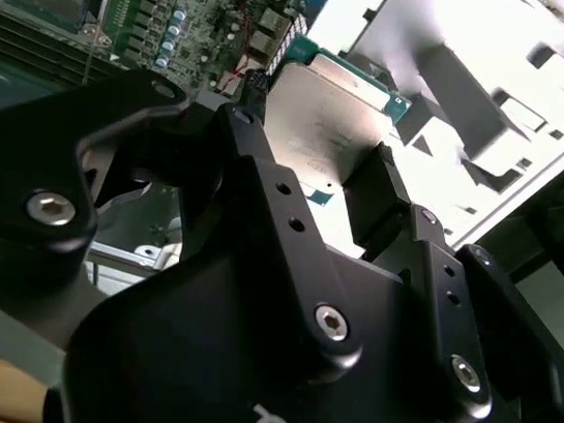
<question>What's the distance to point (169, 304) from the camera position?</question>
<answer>6.6 centimeters</answer>
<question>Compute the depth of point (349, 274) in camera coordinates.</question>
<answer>9.2 centimeters</answer>
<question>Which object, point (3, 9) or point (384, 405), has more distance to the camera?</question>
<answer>point (3, 9)</answer>
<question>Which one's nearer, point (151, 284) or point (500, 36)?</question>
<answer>point (151, 284)</answer>
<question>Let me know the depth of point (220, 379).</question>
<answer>6.1 centimeters</answer>
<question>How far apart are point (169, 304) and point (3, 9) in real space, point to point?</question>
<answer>34.5 centimeters</answer>
